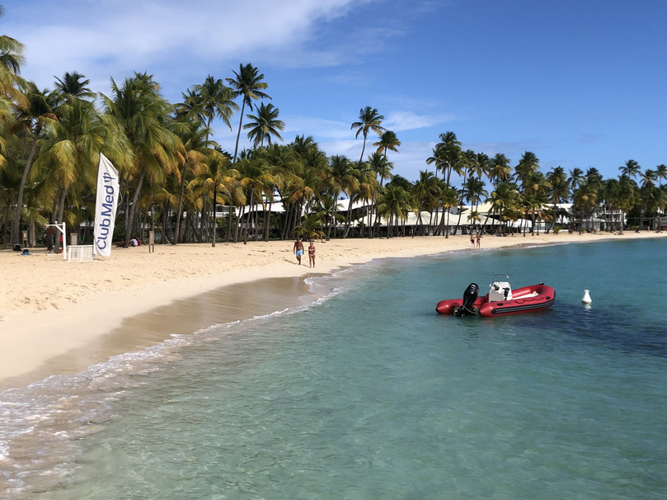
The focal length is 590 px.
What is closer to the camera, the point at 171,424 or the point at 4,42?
the point at 171,424

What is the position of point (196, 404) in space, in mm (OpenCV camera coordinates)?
(-2122, 2390, 9074)

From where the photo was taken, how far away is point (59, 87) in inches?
1504

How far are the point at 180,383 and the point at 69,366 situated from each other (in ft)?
7.16

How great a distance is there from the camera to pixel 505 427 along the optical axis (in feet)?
28.4

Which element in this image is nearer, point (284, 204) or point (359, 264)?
point (359, 264)

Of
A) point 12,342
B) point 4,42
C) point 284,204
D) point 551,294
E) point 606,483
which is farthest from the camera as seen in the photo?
point 284,204

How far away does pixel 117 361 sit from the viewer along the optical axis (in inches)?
443

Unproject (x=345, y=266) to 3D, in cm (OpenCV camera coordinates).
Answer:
(72, 107, 3768)

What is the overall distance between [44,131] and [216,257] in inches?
588

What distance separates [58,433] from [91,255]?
73.4ft

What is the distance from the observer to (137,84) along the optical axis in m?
40.2

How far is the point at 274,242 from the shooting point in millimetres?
57585

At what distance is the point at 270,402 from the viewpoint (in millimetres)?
9415

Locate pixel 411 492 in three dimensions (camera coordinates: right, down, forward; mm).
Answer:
(848, 2668, 6523)

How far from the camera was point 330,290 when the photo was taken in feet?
82.0

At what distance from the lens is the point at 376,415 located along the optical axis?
900 cm

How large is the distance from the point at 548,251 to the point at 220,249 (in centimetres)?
3754

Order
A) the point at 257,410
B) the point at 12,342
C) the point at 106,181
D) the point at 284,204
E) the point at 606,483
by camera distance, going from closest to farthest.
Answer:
1. the point at 606,483
2. the point at 257,410
3. the point at 12,342
4. the point at 106,181
5. the point at 284,204

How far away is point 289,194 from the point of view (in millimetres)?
58921

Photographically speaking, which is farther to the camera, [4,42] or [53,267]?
[4,42]

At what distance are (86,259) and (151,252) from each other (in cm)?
797

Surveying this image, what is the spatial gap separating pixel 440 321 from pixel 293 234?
4840 centimetres
